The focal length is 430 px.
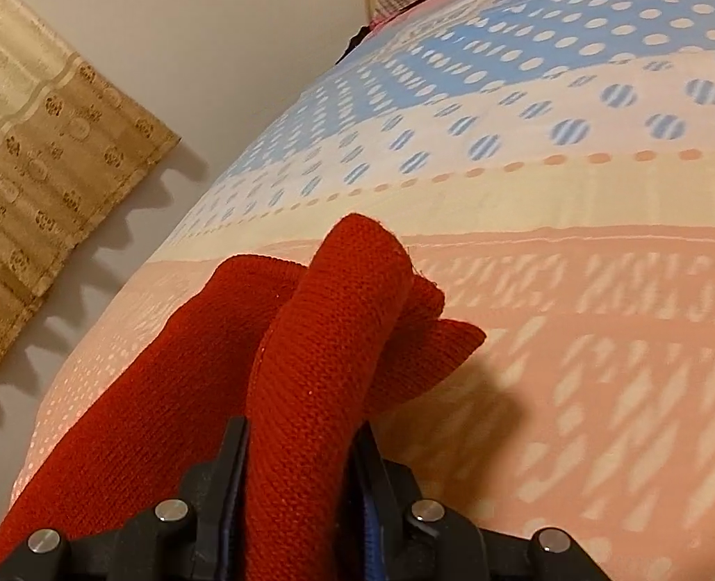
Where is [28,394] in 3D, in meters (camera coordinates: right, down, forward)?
(-1.285, 0.399, 1.292)

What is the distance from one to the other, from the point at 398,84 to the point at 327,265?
58.4 cm

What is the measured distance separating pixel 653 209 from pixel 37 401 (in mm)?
1880

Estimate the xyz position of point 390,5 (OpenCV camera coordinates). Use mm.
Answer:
(154, -1001, 1268)

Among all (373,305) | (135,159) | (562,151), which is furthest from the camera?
(135,159)

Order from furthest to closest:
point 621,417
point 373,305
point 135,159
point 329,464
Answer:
point 135,159 > point 621,417 > point 373,305 > point 329,464

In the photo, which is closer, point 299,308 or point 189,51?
point 299,308

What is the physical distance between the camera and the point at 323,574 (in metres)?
0.08

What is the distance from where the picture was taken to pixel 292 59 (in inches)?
80.01

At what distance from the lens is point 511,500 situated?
0.14 m

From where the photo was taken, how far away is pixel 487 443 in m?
0.16

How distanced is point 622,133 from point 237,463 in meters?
0.29

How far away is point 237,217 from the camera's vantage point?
59.5 centimetres

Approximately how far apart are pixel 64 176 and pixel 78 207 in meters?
0.14

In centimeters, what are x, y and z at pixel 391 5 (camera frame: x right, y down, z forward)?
(15.7, -99.9, 126.9)

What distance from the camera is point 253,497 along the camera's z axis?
0.266 feet

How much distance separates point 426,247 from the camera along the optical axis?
277 millimetres

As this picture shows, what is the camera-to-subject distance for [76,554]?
0.189 feet

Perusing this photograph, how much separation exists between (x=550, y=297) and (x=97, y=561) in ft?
0.66

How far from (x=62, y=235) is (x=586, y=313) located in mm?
1685

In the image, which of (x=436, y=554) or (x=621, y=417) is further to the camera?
(x=621, y=417)

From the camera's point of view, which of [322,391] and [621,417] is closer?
[322,391]

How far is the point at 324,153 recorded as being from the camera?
546 millimetres
